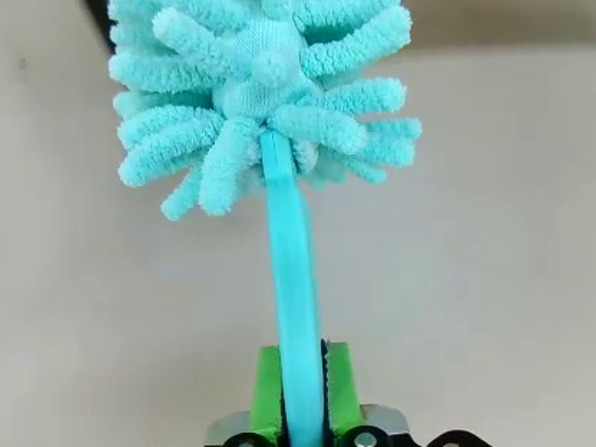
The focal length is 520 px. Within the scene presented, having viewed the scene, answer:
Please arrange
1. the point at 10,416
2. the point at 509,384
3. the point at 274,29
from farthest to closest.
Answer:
the point at 509,384
the point at 10,416
the point at 274,29

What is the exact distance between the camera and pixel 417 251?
1.121ft

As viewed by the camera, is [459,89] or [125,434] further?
[459,89]

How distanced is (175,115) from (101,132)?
0.221 metres

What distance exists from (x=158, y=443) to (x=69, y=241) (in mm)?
144

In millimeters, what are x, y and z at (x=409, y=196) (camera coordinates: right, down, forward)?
(75, -18, 344)

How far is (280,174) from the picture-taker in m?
0.120

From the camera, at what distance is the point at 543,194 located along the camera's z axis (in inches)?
14.08

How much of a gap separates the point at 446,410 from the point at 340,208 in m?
0.159

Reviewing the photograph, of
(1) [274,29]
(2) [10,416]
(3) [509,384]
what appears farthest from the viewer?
(3) [509,384]

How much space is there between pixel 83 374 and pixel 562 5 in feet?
1.529

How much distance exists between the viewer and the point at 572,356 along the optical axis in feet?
1.154

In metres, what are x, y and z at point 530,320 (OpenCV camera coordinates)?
(0.171, 0.069, 0.349)

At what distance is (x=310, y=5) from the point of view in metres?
0.124

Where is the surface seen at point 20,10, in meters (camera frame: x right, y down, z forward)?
(-0.202, -0.159, 0.322)

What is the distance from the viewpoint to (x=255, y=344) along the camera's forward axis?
323mm

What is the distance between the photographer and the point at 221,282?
323mm

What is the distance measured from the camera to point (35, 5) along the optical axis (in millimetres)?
323

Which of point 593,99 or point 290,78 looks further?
point 593,99

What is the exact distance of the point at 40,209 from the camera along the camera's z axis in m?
0.312

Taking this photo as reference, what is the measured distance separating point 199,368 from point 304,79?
240mm

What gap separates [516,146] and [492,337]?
14.1 centimetres
